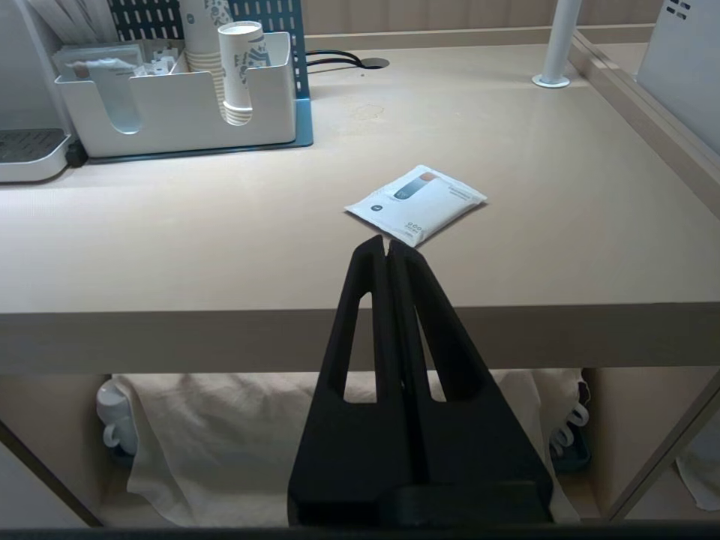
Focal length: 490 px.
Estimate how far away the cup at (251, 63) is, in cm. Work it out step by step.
True size ~ 5.9 cm
Endpoints: (222, 66), (270, 62)
Size in pixels = sqrt((270 - 222)**2 + (66 - 62)**2) = 48 px
Distance from the camera = focal length * true size / size in pixels = 490 * 5.9 / 48 = 60.2 cm
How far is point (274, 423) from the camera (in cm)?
78.2
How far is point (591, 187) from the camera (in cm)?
56.0
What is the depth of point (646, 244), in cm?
48.3
